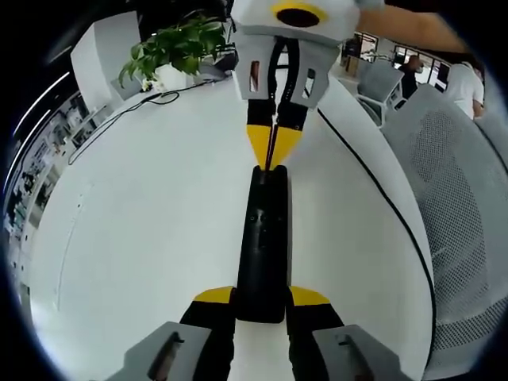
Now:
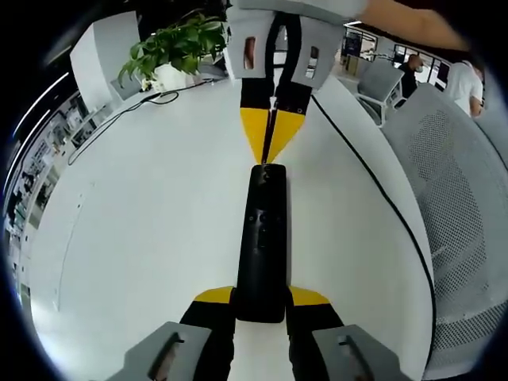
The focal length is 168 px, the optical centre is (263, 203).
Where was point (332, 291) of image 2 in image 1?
[331, 291]
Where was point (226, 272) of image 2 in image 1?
[225, 272]
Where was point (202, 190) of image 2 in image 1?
[202, 190]
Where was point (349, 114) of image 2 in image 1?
[349, 116]
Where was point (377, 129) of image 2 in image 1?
[377, 130]
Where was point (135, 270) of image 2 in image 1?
[135, 269]
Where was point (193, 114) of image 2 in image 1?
[193, 115]
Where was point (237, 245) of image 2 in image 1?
[237, 245]
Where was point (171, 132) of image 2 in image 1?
[172, 132]
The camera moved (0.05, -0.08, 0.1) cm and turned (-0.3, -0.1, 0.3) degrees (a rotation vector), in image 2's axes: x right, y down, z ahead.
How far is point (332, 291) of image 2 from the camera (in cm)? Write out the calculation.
Match in image 1: (331, 291)
Lens distortion: too large to triangulate
Depth by eye ≈ 11.8 cm
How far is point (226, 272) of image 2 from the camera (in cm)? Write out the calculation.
Match in image 1: (225, 272)
Lens distortion: too large to triangulate
Depth by eye ≈ 13.3 cm
